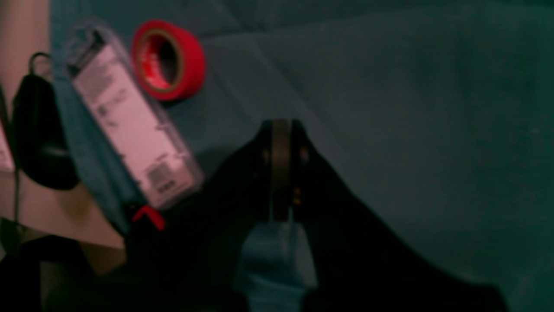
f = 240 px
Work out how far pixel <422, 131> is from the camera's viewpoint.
Depth: 11.9 cm.
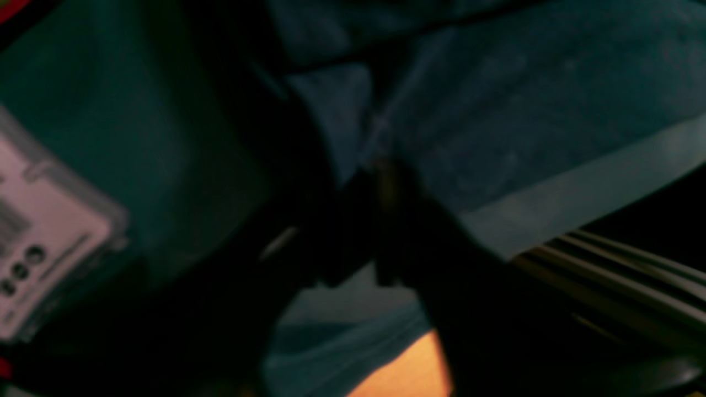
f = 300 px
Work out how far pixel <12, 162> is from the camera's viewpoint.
Depth: 6.6 cm.
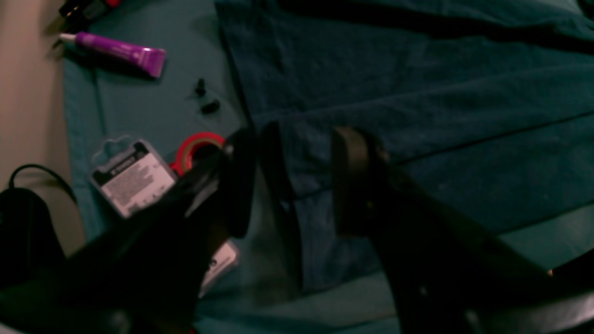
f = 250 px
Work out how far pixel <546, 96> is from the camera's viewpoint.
Depth: 24.0 cm.
